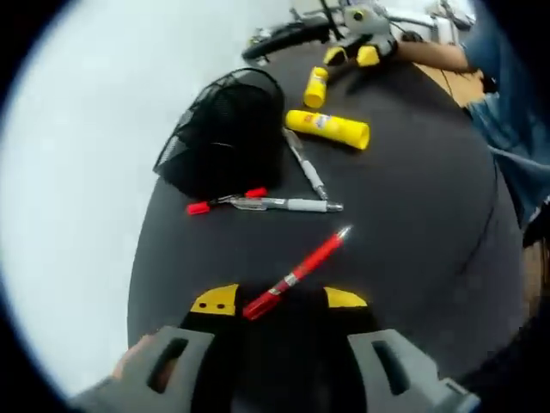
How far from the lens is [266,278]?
171 mm

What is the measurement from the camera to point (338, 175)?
7.40 inches

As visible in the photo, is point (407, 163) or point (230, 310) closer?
point (230, 310)

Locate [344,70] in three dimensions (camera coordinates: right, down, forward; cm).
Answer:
(13.9, -28.4, 28.7)

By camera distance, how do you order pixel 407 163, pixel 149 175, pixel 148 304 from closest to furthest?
pixel 407 163 < pixel 148 304 < pixel 149 175

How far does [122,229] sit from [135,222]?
0.043 metres

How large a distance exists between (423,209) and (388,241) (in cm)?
4.9

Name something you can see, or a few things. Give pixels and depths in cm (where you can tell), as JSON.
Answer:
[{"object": "small glue stick", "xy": [315, 87], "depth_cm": 24.6}, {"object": "white pen", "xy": [289, 204], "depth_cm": 18.8}, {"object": "round black table", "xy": [403, 224], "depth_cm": 13.6}, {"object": "black mesh holder", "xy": [224, 129]}, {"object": "grey pen", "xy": [305, 166], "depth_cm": 20.1}, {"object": "large yellow glue stick", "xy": [329, 127], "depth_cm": 19.3}]

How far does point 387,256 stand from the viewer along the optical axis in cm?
13.1

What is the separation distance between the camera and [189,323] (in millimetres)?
64

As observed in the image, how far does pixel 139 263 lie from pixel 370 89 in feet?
1.836

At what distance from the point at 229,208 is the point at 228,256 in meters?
0.066

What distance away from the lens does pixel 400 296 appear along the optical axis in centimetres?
11.1

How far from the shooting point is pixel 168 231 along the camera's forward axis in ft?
0.934

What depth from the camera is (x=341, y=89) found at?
0.258 m

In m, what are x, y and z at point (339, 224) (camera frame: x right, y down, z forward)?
(0.058, 0.018, 0.164)

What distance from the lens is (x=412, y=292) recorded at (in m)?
0.107

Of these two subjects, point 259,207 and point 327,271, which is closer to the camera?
point 327,271
